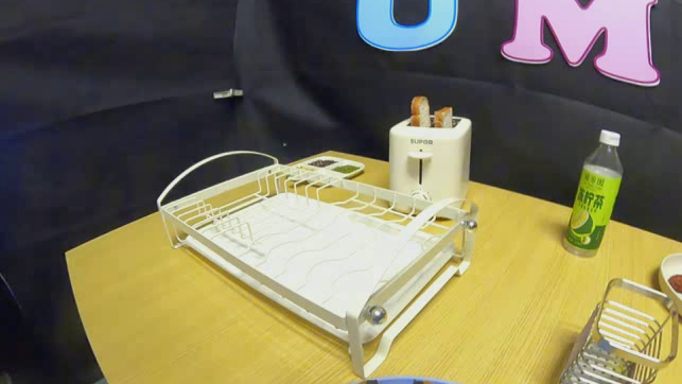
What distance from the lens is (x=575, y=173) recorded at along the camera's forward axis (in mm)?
636

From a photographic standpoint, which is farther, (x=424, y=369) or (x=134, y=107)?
(x=134, y=107)

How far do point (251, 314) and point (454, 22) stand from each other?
77.1 centimetres

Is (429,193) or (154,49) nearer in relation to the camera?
(429,193)

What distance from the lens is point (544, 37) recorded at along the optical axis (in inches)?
22.60

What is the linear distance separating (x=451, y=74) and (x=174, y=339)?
0.782 m

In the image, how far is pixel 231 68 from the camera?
107.1cm

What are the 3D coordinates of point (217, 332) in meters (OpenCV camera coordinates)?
(-0.137, 0.161, 0.323)

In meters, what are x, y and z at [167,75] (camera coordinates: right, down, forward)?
(-0.548, -0.430, 0.925)

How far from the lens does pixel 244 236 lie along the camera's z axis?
0.523 metres

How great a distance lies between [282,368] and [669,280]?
1.737 feet

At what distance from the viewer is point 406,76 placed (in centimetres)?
81.5

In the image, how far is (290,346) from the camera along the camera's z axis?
0.991ft

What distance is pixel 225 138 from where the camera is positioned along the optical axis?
1138 mm

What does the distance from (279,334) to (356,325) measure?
4.81 inches

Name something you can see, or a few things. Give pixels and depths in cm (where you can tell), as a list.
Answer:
- wooden tabletop [210, 349]: 29.9 cm
- silver wire basket [618, 347]
- bottle [593, 201]: 39.5 cm
- white wire dish rack [316, 248]

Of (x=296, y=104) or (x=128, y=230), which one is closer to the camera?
(x=128, y=230)

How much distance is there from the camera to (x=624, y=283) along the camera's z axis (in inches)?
8.34
